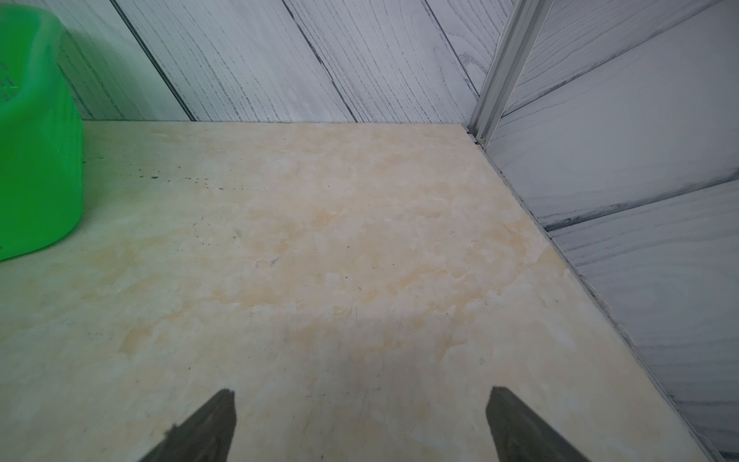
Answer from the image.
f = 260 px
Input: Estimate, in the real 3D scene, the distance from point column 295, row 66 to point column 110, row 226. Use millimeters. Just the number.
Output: 265
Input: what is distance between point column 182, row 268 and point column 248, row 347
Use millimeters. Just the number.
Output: 87
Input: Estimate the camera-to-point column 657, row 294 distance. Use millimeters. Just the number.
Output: 212
